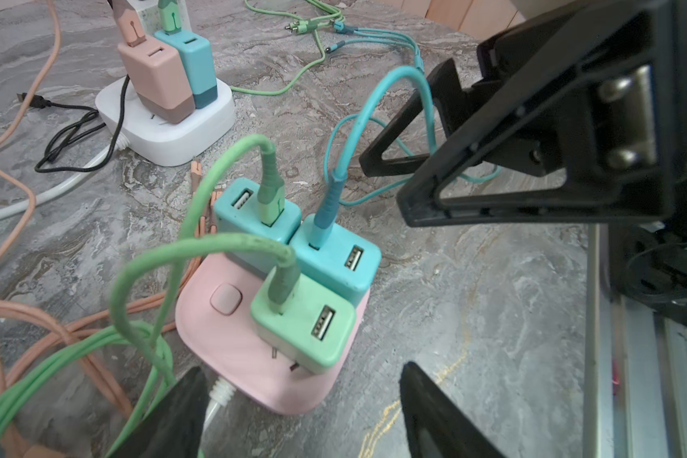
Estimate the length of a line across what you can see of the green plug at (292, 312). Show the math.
Real size ≈ 4.0 cm
Edges: (258, 291), (345, 346)
Apparent size = √((345 - 258)² + (346 - 291)²) = 103 px
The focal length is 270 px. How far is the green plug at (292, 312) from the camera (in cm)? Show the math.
Distance from the camera = focal length × real size / apparent size = 270 × 4.0 / 103 = 10.5 cm
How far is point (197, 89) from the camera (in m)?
0.22
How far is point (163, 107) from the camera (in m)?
0.21
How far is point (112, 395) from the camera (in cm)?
15.1
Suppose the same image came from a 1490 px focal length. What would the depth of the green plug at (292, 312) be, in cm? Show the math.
Distance from the camera = focal length × real size / apparent size = 1490 × 4.0 / 103 = 57.9 cm
